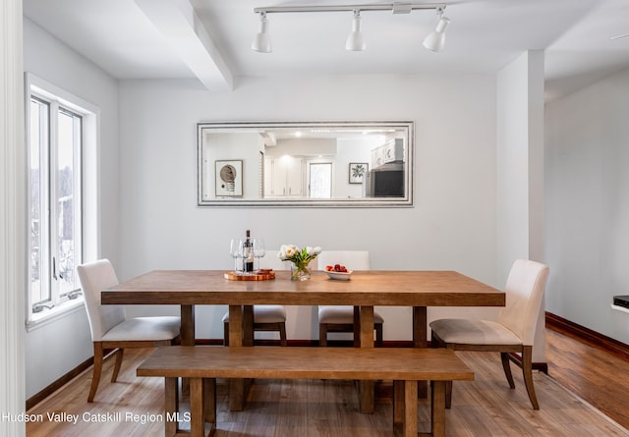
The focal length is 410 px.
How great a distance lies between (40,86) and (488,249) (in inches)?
149

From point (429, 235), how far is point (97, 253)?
293cm

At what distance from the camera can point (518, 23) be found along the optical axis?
2.77 meters

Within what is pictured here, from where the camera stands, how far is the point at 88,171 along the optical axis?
11.5 feet

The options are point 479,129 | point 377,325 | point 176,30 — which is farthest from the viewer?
point 479,129

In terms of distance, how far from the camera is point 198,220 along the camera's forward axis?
3.87 metres

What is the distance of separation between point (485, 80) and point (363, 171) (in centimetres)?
140

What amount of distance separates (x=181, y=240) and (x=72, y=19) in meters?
1.94

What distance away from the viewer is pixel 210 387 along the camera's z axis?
238 cm

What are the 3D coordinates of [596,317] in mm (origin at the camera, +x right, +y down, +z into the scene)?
(2734, 964, 4008)

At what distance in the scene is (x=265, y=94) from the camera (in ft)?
12.6

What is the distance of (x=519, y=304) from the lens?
2.66 metres

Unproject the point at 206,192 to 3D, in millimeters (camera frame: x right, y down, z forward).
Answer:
(-1003, -238, 3848)

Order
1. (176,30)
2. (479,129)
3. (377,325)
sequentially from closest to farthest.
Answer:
(176,30), (377,325), (479,129)

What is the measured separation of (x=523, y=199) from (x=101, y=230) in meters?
3.55

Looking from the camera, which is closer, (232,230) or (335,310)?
(335,310)

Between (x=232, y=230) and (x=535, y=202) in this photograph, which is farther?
(x=232, y=230)

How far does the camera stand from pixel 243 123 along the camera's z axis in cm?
381

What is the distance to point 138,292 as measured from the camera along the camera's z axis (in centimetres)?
231

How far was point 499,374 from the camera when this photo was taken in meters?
3.15

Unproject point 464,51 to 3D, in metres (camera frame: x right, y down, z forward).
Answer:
(1.18, -1.32, 3.26)

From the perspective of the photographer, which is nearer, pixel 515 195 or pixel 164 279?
pixel 164 279

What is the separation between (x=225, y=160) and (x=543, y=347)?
3123 millimetres
